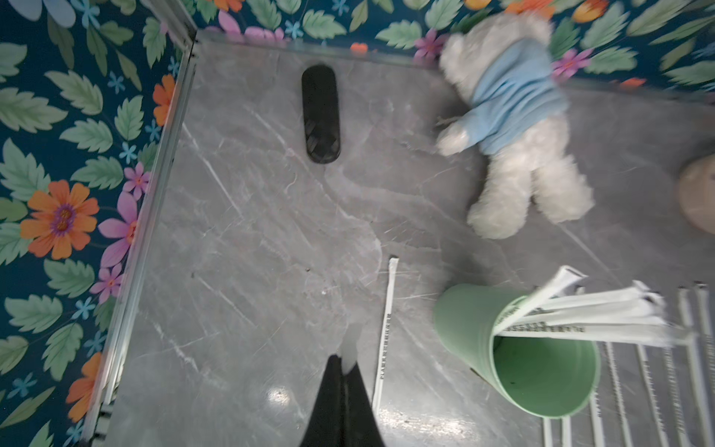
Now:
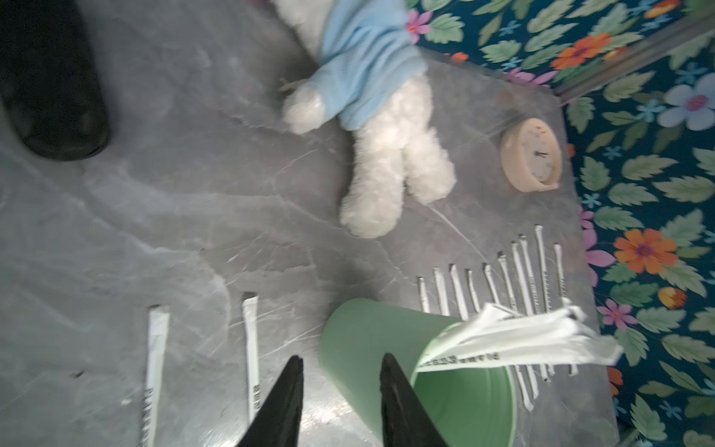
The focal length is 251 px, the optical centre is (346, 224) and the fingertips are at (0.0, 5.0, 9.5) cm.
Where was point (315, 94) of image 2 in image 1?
[463, 129]
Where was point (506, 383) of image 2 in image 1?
[592, 356]
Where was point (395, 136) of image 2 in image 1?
[525, 160]
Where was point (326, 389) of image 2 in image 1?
[435, 340]
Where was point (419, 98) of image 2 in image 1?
[553, 131]
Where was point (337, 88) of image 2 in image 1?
[480, 125]
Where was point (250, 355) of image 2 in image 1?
[388, 294]
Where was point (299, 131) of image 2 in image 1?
[446, 153]
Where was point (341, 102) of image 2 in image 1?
[482, 135]
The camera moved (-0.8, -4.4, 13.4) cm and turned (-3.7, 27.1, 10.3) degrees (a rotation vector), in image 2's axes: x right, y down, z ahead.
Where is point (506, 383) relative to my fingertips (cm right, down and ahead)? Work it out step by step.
In image 1: (592, 356)
Lens distortion: small
Corrected for the turn = (592, 356) rotated by (3.7, -27.1, -10.3) degrees = (434, 281)
Disparity in y = 281 - 383 = -102 px
Pixels from centre = 281 - 224 = 57 px
Depth = (focal length · move down - pixels from centre · move ahead) / disparity = (251 · (-4.4) - 57 · 13.4) / (-102) = (-1104.4 - 763.8) / (-102) = -1868.2 / (-102) = 18.3 cm
Right of the camera ≈ 11.8 cm
Down from the camera ≈ 10.9 cm
From the fingertips = (right, down, depth) - fingertips = (11.8, 10.9, 18.3) - (0.0, 5.0, 9.5) = (11.8, 5.9, 8.8) cm
Would the fingertips close on that exact spot? no
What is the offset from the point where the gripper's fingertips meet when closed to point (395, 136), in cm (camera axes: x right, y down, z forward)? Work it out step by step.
In image 1: (525, 160)
Lens distortion: small, but non-square pixels can throw off triangulation
Depth ≈ 26.7 cm
Right of the camera ≈ 5.3 cm
Down from the camera ≈ -8.8 cm
From the fingertips = (right, down, depth) - fingertips = (5.3, -8.8, 26.7) - (0.0, 5.0, 9.5) = (5.3, -13.8, 17.2) cm
Would the fingertips close on that exact spot? no
